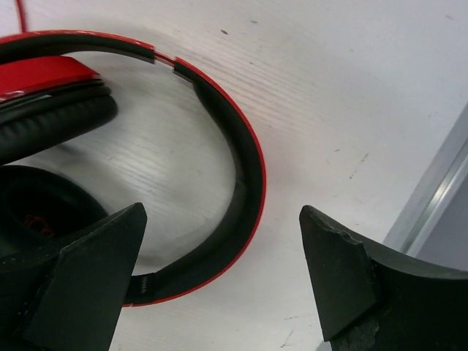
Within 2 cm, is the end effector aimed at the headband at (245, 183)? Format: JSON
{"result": false}
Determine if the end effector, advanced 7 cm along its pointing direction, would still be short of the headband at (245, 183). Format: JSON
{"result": false}
